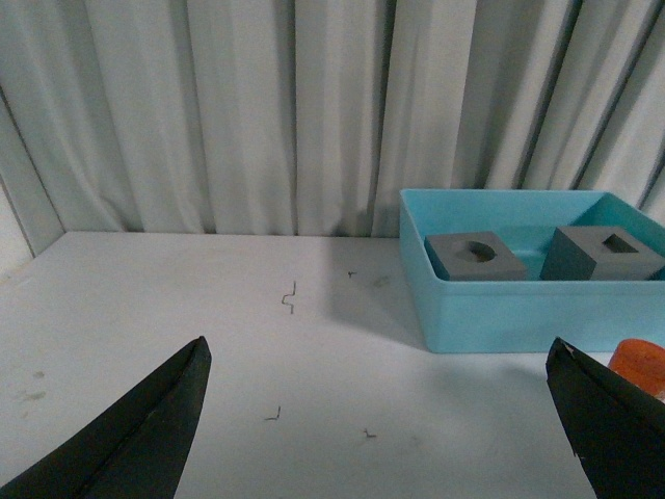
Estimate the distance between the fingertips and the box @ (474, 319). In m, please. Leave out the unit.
0.359

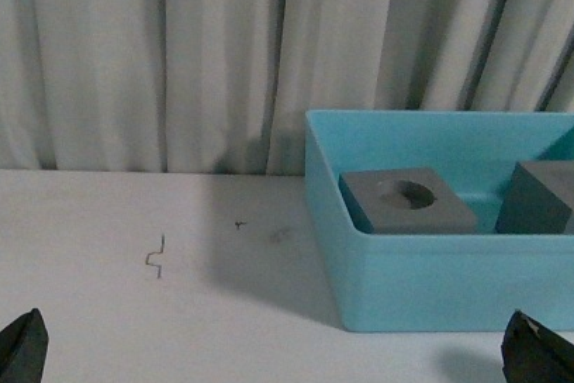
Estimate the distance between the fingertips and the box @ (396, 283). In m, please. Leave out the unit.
0.354

